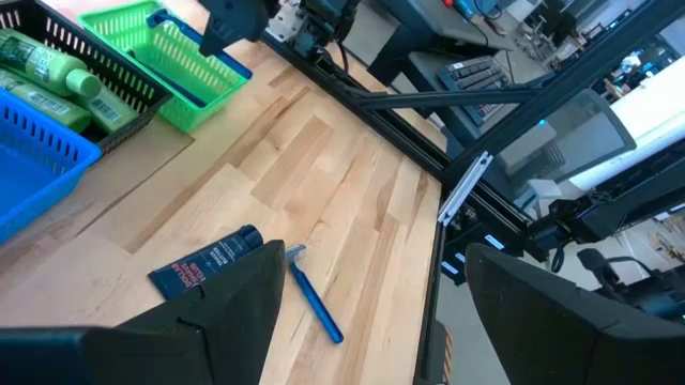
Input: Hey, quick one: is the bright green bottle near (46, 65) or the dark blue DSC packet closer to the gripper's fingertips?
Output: the dark blue DSC packet
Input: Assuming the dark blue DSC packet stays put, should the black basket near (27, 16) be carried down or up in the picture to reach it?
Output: down
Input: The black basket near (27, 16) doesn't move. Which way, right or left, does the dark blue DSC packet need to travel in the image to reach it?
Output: left
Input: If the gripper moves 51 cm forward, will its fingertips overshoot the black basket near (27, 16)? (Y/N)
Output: Y
